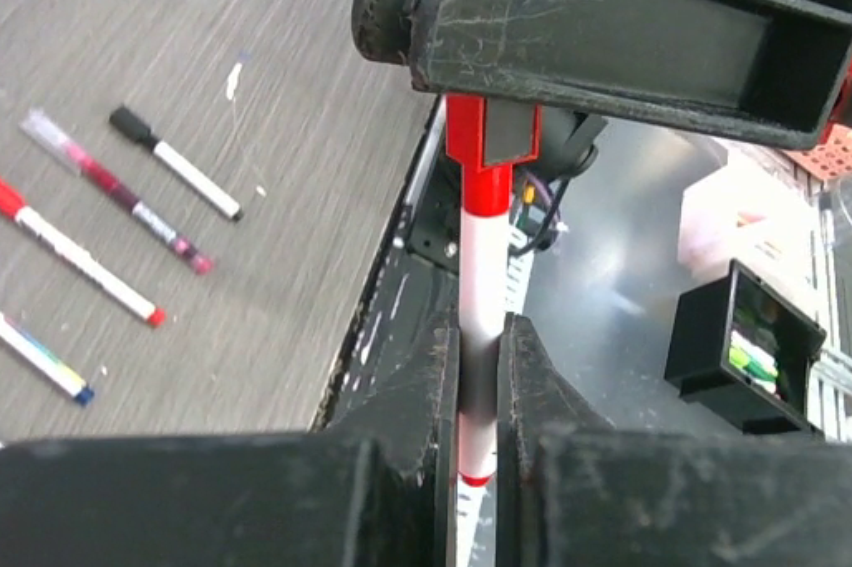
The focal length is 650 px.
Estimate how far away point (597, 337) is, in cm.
59.4
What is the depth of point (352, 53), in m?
0.561
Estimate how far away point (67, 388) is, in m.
0.357
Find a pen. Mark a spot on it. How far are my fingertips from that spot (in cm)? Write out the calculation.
Where the fingertips would meet: at (473, 325), depth ≈ 14.9 cm
Pen: at (38, 125), depth ≈ 40.1 cm
Forward = object depth - fingertip depth = 40.1 - 14.9 = 25.2 cm
Right of the fingertips ≈ -27.5 cm
Down from the fingertips ≈ -9.6 cm
Straight-line distance = √(forward² + right² + down²) = √(25.2² + (-27.5)² + (-9.6)²) = 38.5 cm
